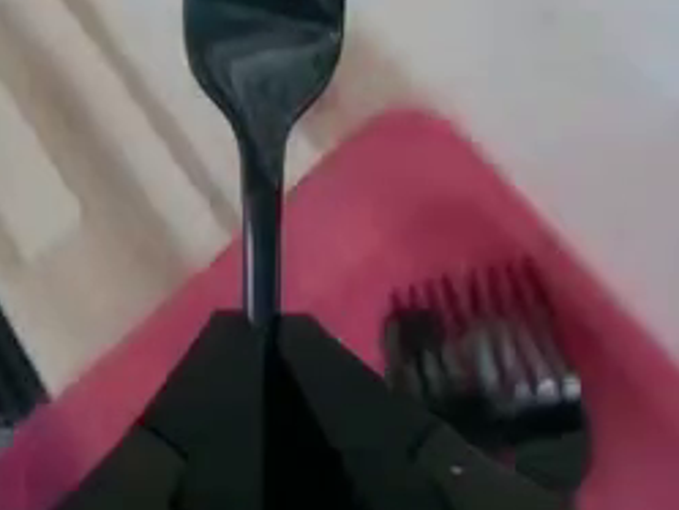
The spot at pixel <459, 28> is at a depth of 30.2 cm.
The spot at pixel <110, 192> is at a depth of 34.1 cm.
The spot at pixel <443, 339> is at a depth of 27.8 cm.
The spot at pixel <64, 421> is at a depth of 27.4 cm.
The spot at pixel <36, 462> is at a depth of 28.2 cm.
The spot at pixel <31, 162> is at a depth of 35.6 cm.
